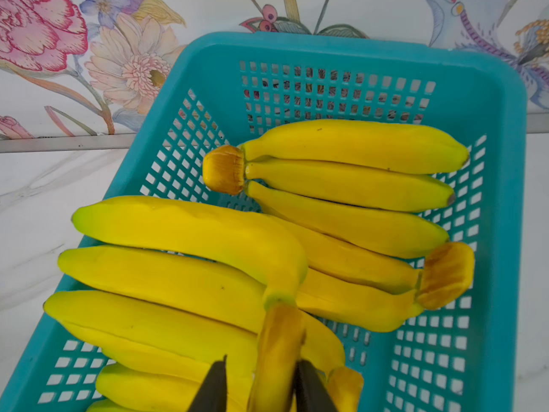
Q: What is the vertical displacement of the teal basket at x=502, y=196 from the gripper axis in the tool frame (cm)?
A: 2.5 cm up
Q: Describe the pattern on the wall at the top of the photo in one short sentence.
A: It has a floral pattern with large blossoms on a pale background.
Q: Forward distance along the approach axis, fingertips to the teal basket at x=502, y=196 (cm)?
A: 9.1 cm
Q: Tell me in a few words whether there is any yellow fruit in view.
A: Yes, there is.
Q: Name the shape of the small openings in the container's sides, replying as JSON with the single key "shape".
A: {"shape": "rectangular"}
Q: The teal basket at x=502, y=196 sideways from the fingers: how far (cm)?
A: 13.8 cm to the right
